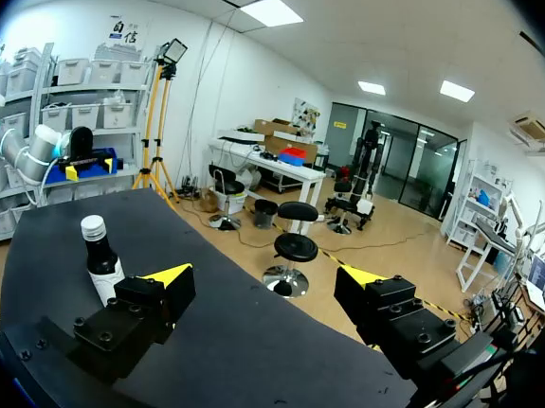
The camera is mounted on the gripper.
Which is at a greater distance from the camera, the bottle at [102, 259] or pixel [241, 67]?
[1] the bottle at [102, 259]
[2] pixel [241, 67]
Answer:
2
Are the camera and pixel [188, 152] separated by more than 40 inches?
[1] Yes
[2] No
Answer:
1
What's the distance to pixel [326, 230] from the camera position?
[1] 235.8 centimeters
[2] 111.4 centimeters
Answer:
1
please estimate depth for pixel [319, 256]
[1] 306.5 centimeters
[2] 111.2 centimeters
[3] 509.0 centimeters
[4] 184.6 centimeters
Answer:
4
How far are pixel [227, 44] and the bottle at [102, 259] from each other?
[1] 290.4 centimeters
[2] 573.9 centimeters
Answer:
1
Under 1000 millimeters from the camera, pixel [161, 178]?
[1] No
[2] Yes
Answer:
1
